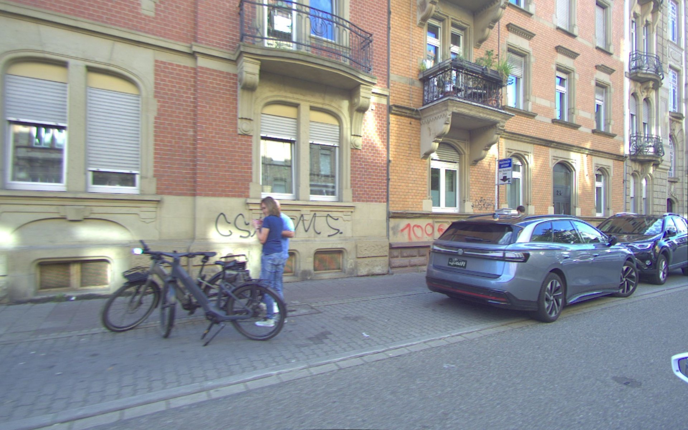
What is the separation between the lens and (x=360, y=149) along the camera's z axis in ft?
28.4

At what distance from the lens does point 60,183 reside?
5.95m

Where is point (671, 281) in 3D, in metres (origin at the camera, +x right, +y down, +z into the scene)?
(7.67, 1.44, 8.32)

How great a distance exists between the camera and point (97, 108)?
6.20 metres

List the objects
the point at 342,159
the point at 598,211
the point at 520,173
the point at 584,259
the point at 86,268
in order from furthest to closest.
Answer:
the point at 598,211
the point at 520,173
the point at 342,159
the point at 86,268
the point at 584,259

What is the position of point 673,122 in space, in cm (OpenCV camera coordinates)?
(1756, -490, 1897)

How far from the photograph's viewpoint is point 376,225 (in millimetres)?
8869

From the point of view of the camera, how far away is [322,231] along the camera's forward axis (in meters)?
8.11

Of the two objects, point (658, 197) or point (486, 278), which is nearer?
point (486, 278)

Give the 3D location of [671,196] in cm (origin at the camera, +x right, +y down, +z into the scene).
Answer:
(1761, -108, 1911)

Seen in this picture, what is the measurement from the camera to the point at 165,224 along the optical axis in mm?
6582

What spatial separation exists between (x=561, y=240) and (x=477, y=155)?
5.27 metres

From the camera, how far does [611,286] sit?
6666mm

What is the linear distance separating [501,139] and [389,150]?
4637 millimetres

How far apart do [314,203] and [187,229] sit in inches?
105

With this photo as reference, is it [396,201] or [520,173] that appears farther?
[520,173]

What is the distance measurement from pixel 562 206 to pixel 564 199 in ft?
1.01

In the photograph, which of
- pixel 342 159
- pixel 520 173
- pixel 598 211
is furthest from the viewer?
pixel 598 211

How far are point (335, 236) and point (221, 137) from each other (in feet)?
10.5

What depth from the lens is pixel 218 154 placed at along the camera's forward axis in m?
6.95

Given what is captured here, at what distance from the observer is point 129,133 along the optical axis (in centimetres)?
645

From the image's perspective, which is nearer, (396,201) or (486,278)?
(486,278)

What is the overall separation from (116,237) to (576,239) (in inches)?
311
